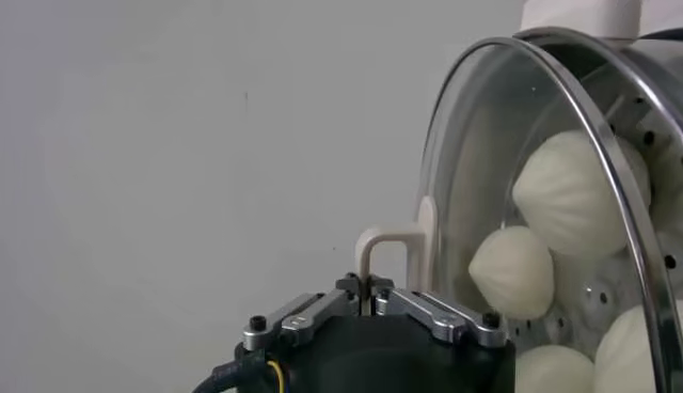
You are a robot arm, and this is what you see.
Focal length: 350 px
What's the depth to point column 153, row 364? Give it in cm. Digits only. 50.9
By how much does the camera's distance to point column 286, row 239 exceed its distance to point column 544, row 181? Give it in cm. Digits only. 29.2
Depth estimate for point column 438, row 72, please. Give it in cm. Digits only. 50.0
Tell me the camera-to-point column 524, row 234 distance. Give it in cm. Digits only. 27.8
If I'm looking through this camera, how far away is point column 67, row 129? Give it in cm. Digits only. 50.3
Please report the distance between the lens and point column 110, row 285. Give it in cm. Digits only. 50.2
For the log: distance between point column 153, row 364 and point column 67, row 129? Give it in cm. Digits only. 36.1
